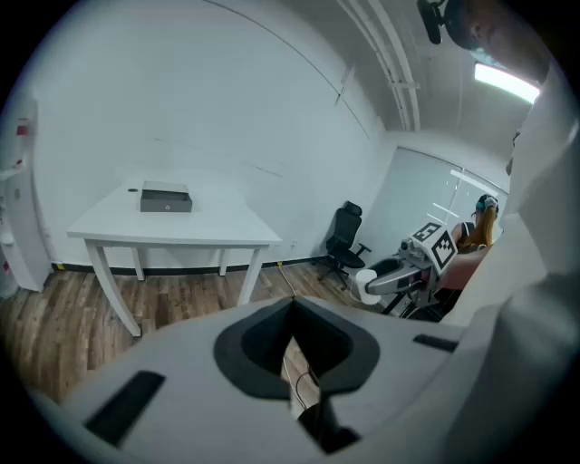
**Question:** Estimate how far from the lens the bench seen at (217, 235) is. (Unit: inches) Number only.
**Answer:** 20.6

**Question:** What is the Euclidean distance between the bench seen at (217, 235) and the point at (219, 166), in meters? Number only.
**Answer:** 0.599

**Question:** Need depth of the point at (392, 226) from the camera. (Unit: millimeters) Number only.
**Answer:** 1724

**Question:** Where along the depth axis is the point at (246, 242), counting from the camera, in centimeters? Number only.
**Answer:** 59.4

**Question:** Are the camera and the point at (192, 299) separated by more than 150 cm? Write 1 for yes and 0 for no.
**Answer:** 0

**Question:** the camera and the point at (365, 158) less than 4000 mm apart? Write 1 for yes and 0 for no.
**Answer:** 1

